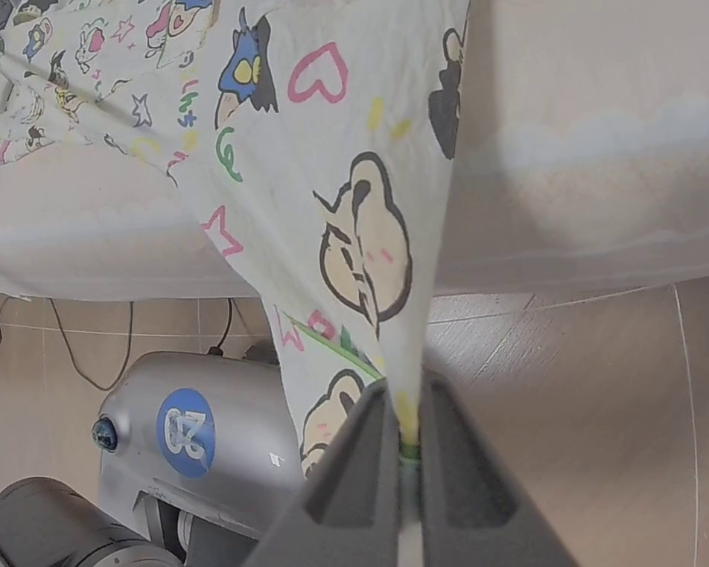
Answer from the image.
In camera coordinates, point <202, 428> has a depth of 15.9 in.
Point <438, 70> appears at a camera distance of 3.5 in.
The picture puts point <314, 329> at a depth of 5.0 in.
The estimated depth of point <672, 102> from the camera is 3.4 in.
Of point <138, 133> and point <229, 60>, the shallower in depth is point <229, 60>.
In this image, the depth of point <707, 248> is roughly 5.2 in.
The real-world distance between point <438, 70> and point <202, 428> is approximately 16.5 in.
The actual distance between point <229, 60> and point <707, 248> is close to 9.0 in.
